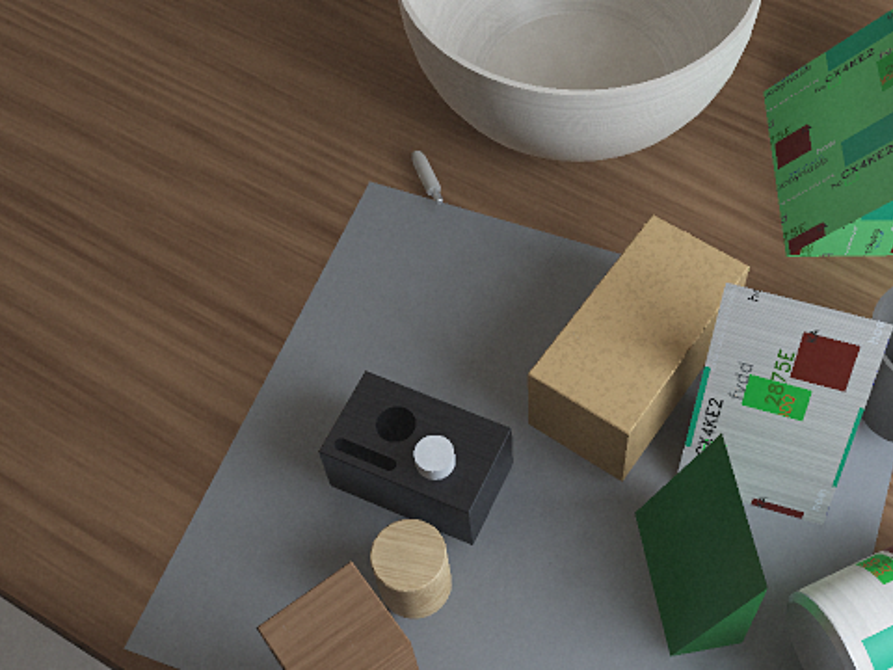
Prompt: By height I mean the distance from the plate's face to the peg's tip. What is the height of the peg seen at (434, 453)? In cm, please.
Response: 1.2 cm.

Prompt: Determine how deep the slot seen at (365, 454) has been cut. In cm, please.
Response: 1.2 cm.

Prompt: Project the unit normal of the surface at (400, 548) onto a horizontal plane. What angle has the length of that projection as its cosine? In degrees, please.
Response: 90 degrees.

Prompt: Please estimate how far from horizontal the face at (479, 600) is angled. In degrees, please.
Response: 0 degrees.

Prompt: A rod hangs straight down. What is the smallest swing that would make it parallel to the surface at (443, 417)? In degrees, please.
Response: 90 degrees.

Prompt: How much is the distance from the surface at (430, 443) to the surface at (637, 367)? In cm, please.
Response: 12.7 cm.

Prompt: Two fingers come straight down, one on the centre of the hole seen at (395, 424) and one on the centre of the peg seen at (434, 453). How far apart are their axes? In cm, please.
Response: 3.4 cm.

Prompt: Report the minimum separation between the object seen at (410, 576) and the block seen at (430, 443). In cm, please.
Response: 1.4 cm.

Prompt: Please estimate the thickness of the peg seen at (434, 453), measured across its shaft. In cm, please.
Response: 2.2 cm.

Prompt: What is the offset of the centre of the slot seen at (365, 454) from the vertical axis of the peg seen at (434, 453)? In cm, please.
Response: 4.1 cm.

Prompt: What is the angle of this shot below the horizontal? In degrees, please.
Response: 59 degrees.

